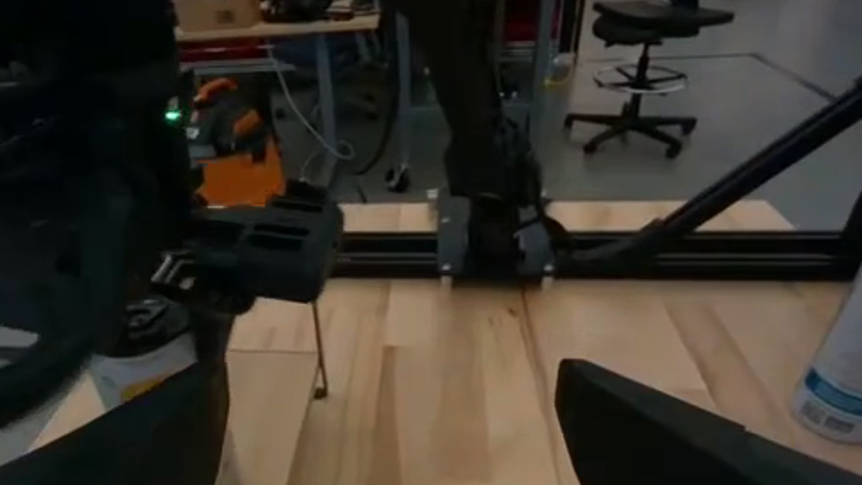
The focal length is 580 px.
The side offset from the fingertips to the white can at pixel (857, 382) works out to 13 in right.
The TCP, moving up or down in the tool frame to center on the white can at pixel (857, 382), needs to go 5 in down.
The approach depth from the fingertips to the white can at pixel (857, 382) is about 10 in.
